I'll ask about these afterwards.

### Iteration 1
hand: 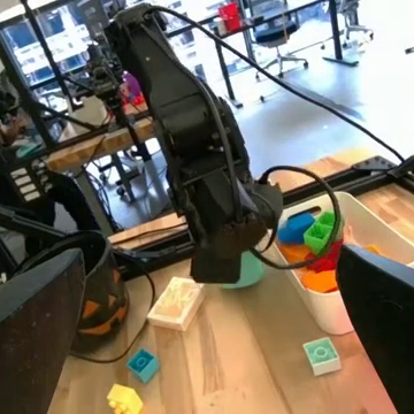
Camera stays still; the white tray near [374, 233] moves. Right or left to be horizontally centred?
left
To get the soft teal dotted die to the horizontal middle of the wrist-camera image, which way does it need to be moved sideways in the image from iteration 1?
left

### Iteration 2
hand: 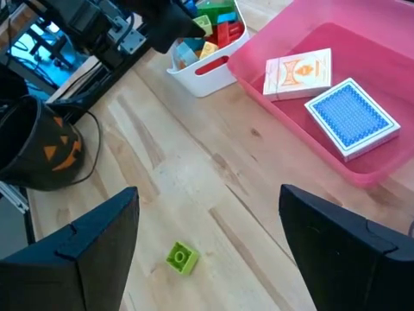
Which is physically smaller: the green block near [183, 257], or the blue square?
green block
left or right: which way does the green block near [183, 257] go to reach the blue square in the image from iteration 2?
right
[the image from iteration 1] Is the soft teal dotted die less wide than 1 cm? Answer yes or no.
No
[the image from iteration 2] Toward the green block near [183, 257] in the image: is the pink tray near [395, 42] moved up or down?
down
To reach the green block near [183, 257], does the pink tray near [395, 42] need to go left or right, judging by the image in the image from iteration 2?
left
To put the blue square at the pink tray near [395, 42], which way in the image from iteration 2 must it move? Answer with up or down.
up
